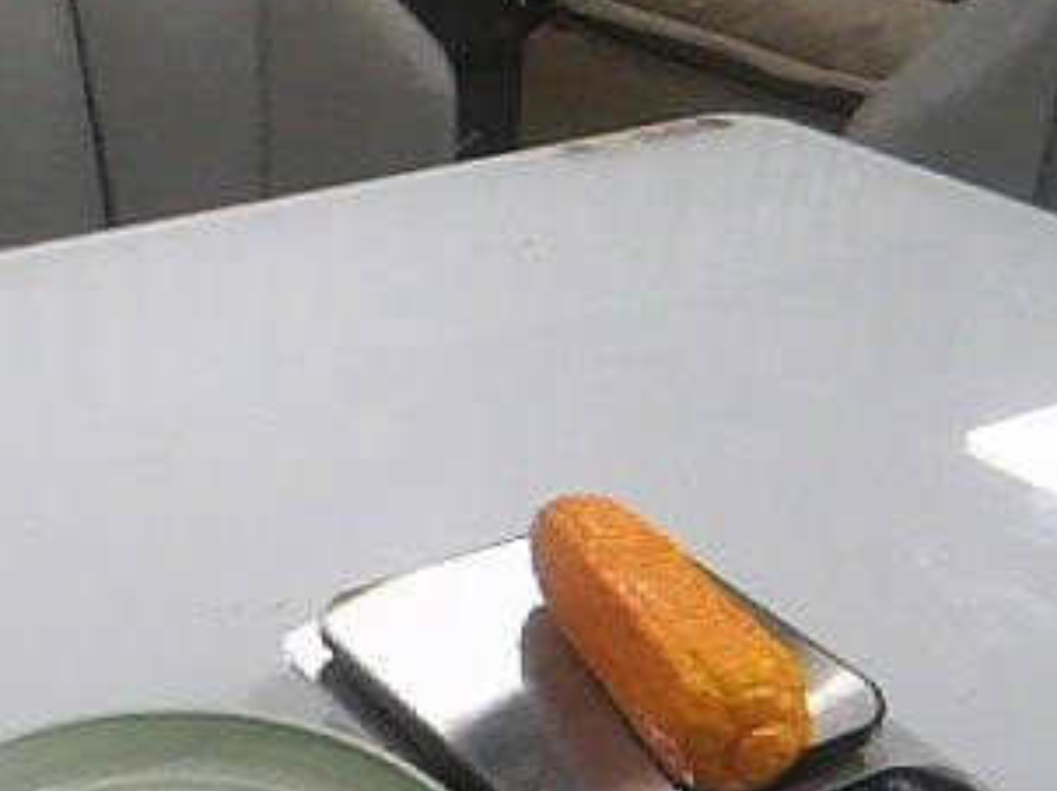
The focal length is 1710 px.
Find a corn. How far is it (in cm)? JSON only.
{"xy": [708, 687], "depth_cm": 47.1}
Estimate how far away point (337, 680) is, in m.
0.55
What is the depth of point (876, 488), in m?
0.72
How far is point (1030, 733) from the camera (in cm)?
57.5
